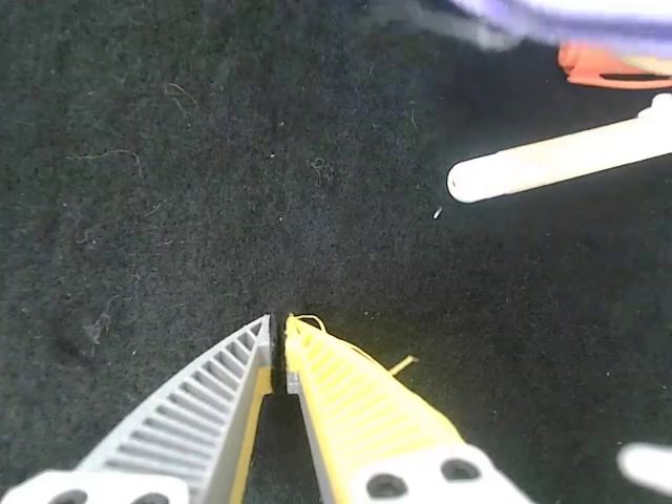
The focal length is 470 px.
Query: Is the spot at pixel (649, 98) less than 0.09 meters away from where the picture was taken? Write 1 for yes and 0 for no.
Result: 0
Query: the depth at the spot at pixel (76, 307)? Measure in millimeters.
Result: Somewhere near 151 millimeters.
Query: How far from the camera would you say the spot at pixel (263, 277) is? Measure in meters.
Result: That's 0.154 meters.
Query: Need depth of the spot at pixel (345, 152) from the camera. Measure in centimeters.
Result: Its depth is about 15.8 centimeters.
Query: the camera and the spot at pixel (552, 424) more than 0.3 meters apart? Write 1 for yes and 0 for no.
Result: 0
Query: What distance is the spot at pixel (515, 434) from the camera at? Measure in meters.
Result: Somewhere near 0.151 meters.
